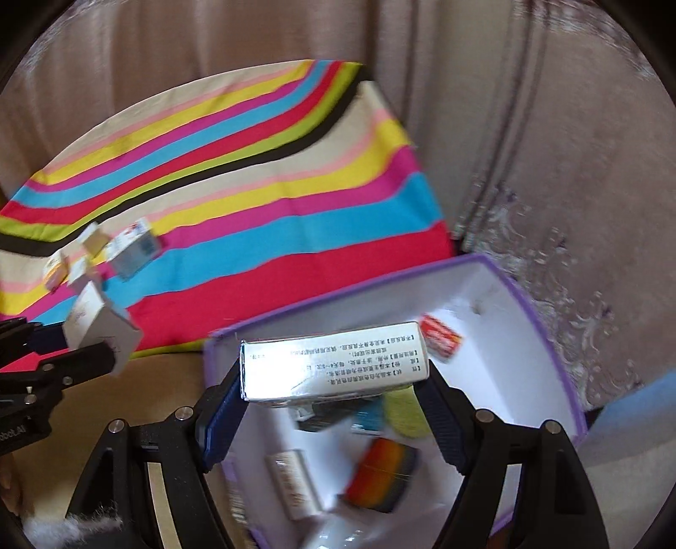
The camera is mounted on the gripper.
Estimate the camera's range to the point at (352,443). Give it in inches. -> Approximately 10 in
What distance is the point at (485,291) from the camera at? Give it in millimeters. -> Approximately 275 mm
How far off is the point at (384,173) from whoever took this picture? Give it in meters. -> Approximately 0.32 m
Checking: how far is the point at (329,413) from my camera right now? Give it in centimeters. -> Approximately 23 cm
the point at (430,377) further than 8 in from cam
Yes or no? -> No
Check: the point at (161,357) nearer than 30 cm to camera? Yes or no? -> Yes
